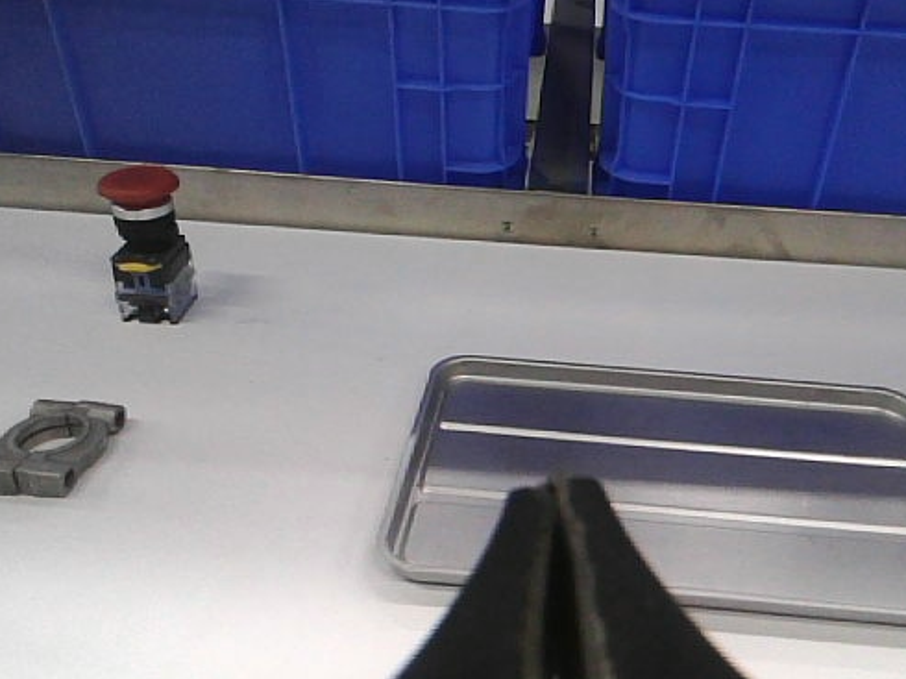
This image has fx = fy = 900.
Question: Which vertical edge of the picture, right or left, is nearest to the clamp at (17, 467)?
1) right
2) left
Answer: 2

Question: Which vertical line of a 3x3 composition grid lies closer to the clamp: right or left?
1) right
2) left
Answer: 2

